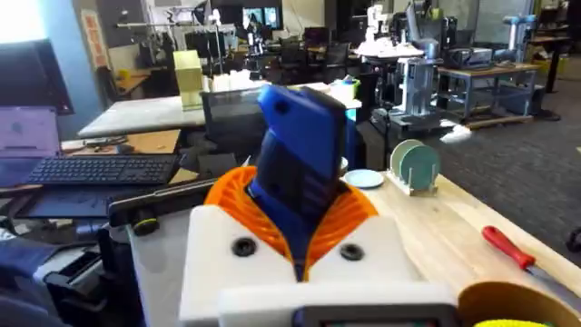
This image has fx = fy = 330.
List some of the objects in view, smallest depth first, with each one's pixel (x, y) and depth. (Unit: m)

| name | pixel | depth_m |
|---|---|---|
| brown round container | [486, 301] | 0.443 |
| green plate | [419, 165] | 0.866 |
| green plate | [398, 153] | 0.894 |
| light blue plate | [362, 178] | 0.966 |
| black keyboard | [139, 169] | 1.012 |
| laptop | [28, 135] | 1.495 |
| black monitor | [30, 72] | 1.524 |
| black monitor | [234, 120] | 2.130 |
| yellow object | [189, 74] | 2.365 |
| black monitor | [311, 35] | 5.365 |
| yellow object | [545, 64] | 5.397 |

